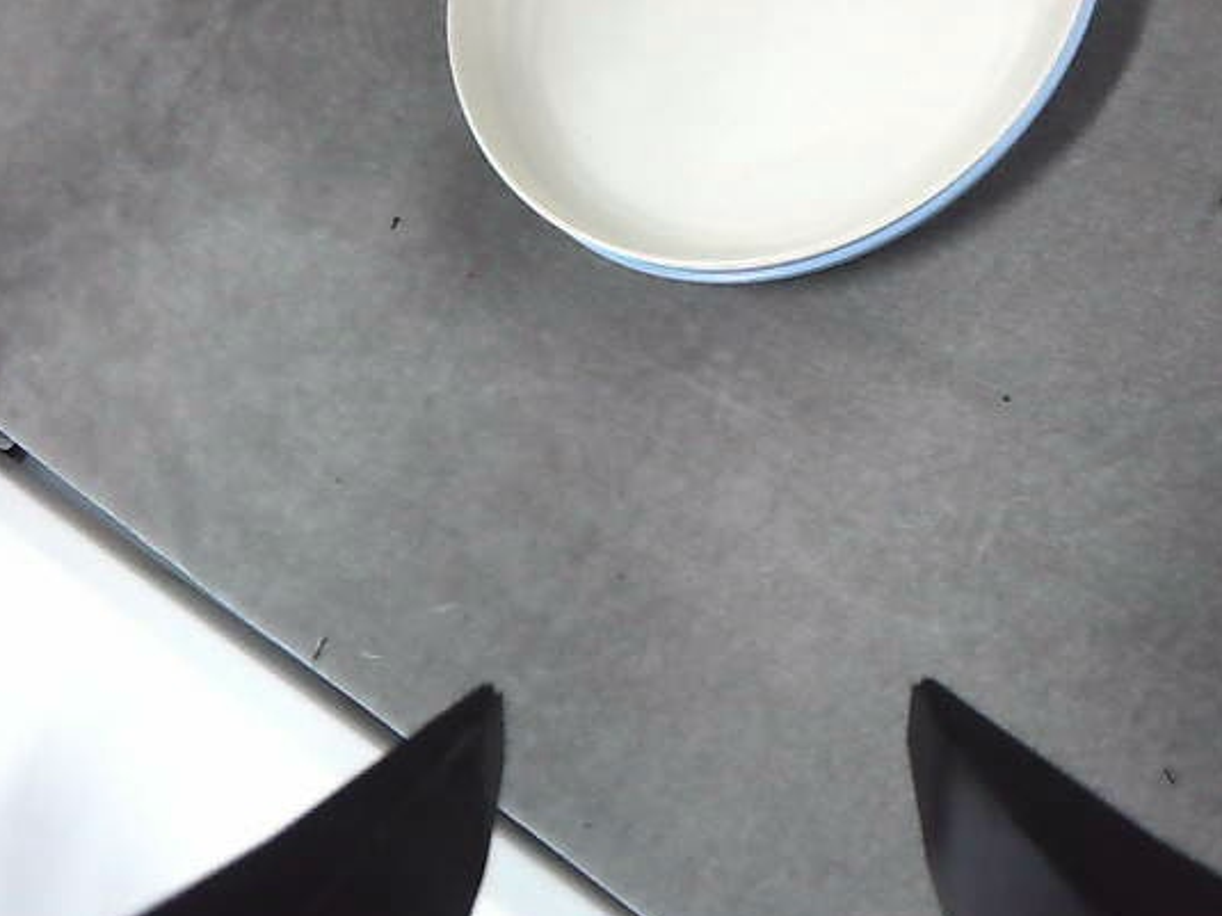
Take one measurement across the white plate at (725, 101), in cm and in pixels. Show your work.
Real span ≈ 18.3 cm
Opposite edges: (462, 102), (1042, 102)
Span in pixels = 1042 − 462 = 580 px
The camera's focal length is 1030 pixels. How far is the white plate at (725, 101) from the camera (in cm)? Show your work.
Depth = focal length × real span / span in pixels = 1030 × 18.3 / 580 = 32.5 cm
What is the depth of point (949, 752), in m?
0.103
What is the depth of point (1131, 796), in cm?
25.9
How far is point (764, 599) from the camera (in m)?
0.304
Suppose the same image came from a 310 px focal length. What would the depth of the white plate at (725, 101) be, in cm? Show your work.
Depth = focal length × real span / span in pixels = 310 × 18.3 / 580 = 9.8 cm
